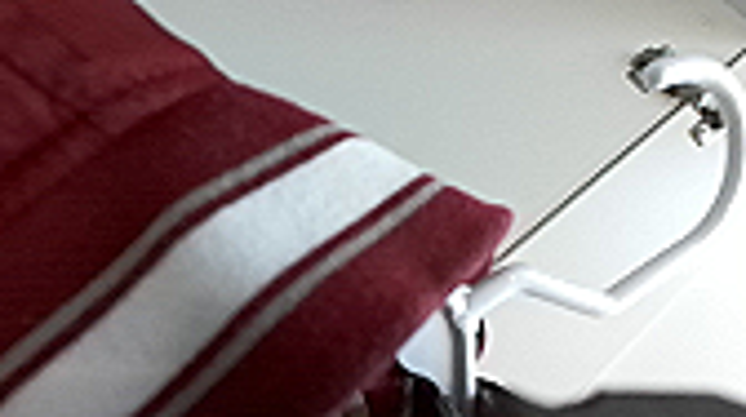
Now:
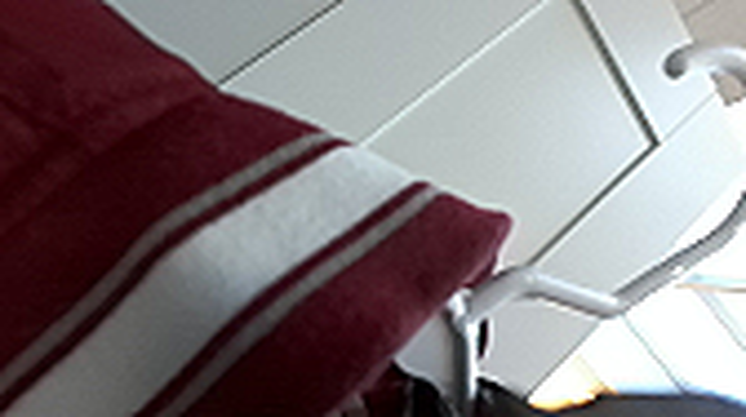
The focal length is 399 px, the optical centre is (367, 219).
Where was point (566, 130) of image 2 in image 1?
[723, 305]
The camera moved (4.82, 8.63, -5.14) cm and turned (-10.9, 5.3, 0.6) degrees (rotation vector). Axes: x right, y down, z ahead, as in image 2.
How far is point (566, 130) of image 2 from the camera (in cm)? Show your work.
Same point in image 1: (723, 305)
Lens distortion: small
With the camera's turn undone = (723, 305) rotated by (10.9, -5.3, -0.6) degrees = (656, 221)
Shift in y = 221 − 130 = 91 px
Pixels from centre = 221 − 219 = 2 px
Depth = (focal length × move down − pixels from centre × move ahead) ÷ shift = (399 × 8.63 − 2 × (-5.14)) ÷ 91 = (3443.37 − (-10.28)) ÷ 91 = 3453.65 ÷ 91 = 38.0 cm
